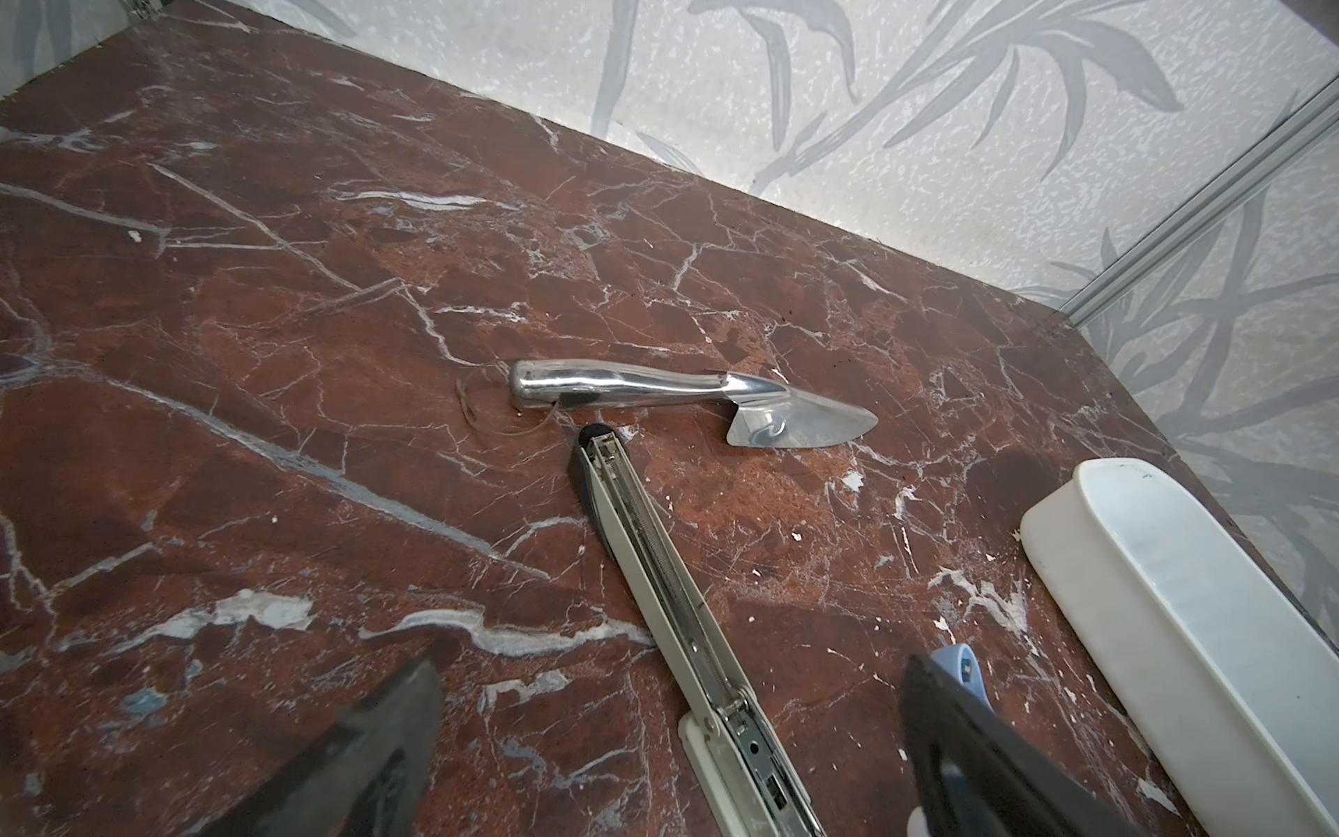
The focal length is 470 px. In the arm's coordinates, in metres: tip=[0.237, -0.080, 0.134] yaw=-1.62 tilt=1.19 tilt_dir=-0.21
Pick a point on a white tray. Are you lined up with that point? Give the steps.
White tray: pixel (1118, 565)
Where the gripper would land if lowered straight down: (543, 763)
Error right in the image ≈ 0.358 m
Error up in the image ≈ 0.105 m
Image right, in the arm's axes = (cos(yaw), sin(yaw)) = (cos(-1.62), sin(-1.62)) = (-0.049, -0.999)
Image up, in the arm's axes = (-sin(yaw), cos(yaw)) = (0.999, -0.049)
Move = error right × image right + error up × image up = 0.358 × (-0.049, -0.999) + 0.105 × (0.999, -0.049) = (0.087, -0.363) m
Goal = tip + move = (0.237, -0.080) + (0.087, -0.363) = (0.324, -0.443) m
Distance to move = √(0.087² + (-0.363)²) = 0.373 m
Lined up (within 0.02 m)? 0.373 ≥ 0.02, so no
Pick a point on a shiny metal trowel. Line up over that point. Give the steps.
Shiny metal trowel: pixel (783, 416)
Where the gripper would land if lowered straight down: (543, 763)
Error right in the image ≈ 0.136 m
Error up in the image ≈ 0.190 m
Image right, in the arm's axes = (cos(yaw), sin(yaw)) = (cos(-1.62), sin(-1.62)) = (-0.049, -0.999)
Image up, in the arm's axes = (-sin(yaw), cos(yaw)) = (0.999, -0.049)
Move = error right × image right + error up × image up = 0.136 × (-0.049, -0.999) + 0.190 × (0.999, -0.049) = (0.183, -0.145) m
Goal = tip + move = (0.237, -0.080) + (0.183, -0.145) = (0.420, -0.225) m
Distance to move = √(0.183² + (-0.145)²) = 0.233 m
Lined up before moving (within 0.02 m)? 0.233 ≥ 0.02, so no
